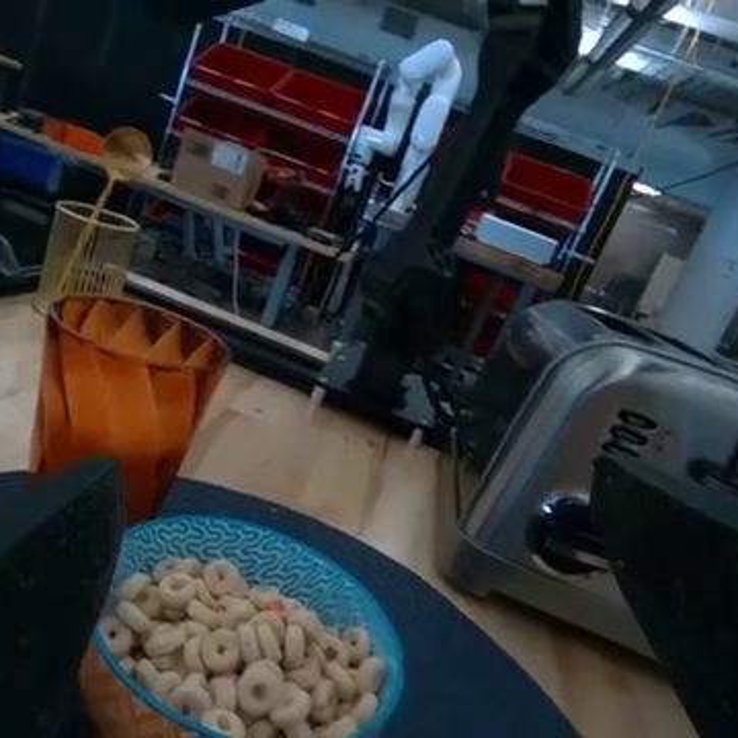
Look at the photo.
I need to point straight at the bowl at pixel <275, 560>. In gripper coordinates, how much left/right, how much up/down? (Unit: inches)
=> 1.1 to the left; 4.9 down
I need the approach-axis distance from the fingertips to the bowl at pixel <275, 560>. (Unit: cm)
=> 15.4
